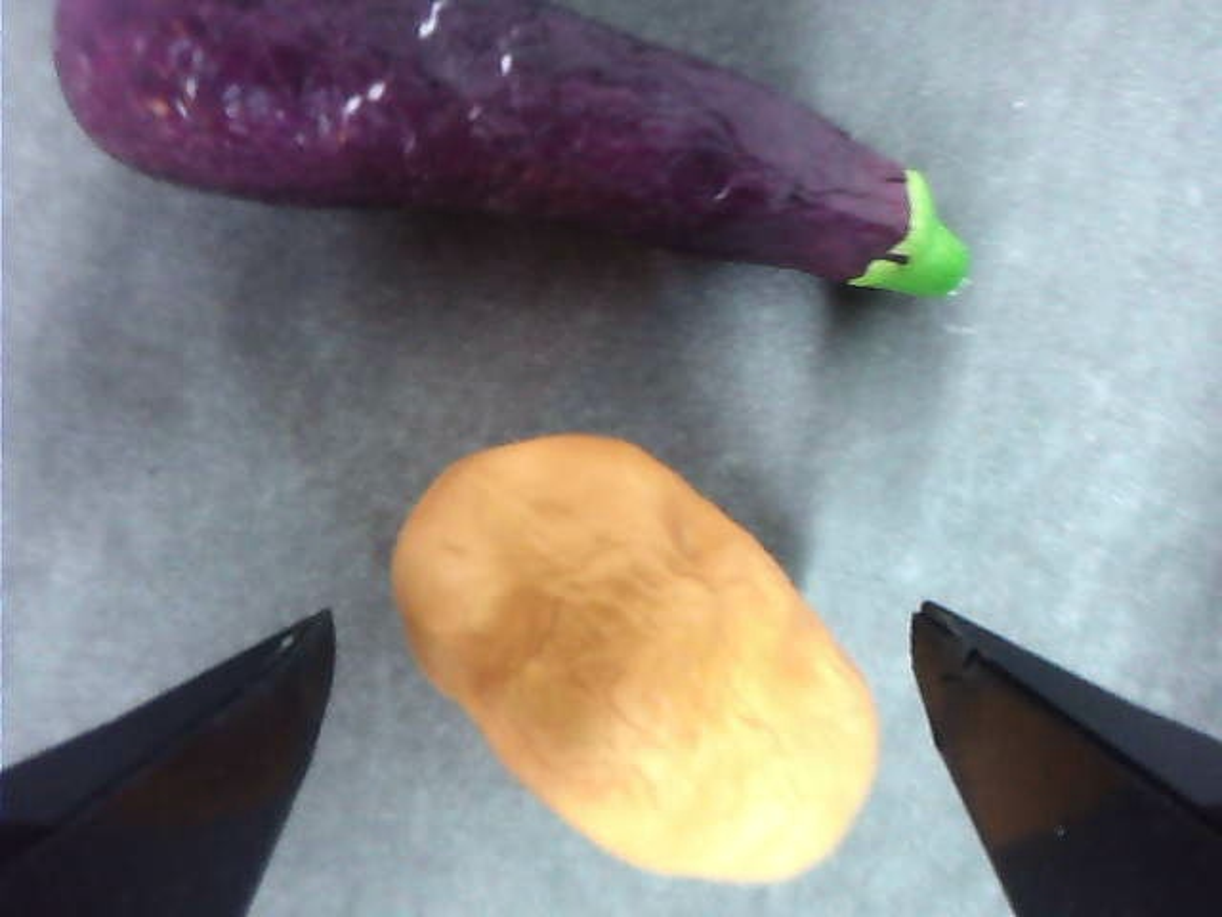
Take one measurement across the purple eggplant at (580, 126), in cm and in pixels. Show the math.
Actual size ≈ 15.3 cm
Edge pixels: (54, 51), (920, 175)
Size in pixels = √((920 − 54)² + (175 − 51)²) = 875 px
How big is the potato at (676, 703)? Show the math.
Actual size ≈ 9.1 cm
Edge pixels: (460, 459), (817, 862)
Size in pixels = √((817 − 460)² + (862 − 459)²) = 538 px
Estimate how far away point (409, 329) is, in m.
0.170
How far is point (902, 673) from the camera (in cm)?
21.5
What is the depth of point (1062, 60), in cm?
21.7
